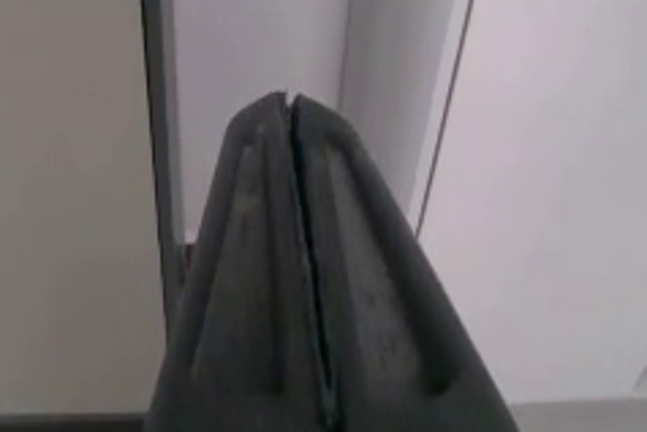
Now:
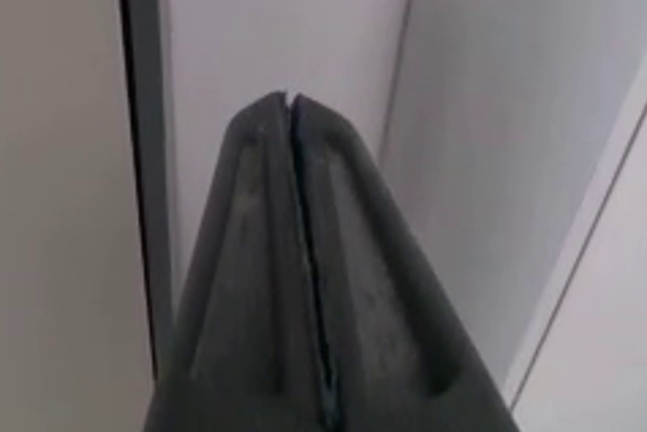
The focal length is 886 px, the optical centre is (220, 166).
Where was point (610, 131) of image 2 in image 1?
out of view
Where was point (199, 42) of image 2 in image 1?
out of view
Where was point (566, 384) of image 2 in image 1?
[472, 144]
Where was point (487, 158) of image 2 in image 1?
out of view
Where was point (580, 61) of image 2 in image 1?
out of view
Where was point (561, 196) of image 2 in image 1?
out of view
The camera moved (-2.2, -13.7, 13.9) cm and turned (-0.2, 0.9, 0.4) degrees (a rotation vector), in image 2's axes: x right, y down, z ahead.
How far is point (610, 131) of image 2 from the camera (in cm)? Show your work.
Match in image 1: out of view, so can't triangulate
Depth ≈ 35.2 cm
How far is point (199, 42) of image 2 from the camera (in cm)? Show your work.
Match in image 1: out of view, so can't triangulate
Depth ≈ 65.0 cm
